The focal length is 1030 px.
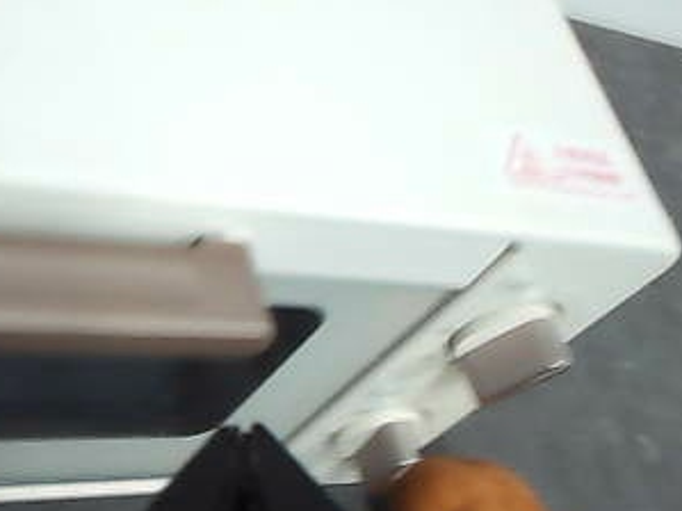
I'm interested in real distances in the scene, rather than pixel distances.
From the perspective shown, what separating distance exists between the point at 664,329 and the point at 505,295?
0.377 m

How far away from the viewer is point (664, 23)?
86.2 centimetres

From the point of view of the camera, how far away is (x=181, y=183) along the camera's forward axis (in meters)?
0.236

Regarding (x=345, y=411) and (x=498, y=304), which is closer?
(x=498, y=304)

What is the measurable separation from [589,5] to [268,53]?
23.49 inches

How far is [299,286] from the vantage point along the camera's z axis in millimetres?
283

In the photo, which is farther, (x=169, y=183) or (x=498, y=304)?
(x=498, y=304)

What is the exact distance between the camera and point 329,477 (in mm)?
426

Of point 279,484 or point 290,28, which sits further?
point 290,28

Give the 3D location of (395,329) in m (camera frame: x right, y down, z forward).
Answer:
(0.017, 0.023, 0.322)

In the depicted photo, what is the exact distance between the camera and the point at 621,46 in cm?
85.3

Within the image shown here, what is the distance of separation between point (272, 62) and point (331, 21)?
35 millimetres

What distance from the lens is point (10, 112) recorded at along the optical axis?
0.221 metres

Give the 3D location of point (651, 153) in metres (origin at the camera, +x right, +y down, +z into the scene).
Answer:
(0.223, -0.074, 0.778)

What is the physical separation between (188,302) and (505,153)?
0.386ft

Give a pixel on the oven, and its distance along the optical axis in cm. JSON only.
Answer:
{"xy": [21, 44], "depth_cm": 23.5}

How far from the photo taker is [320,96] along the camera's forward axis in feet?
0.922

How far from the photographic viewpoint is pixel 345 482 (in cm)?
43.9
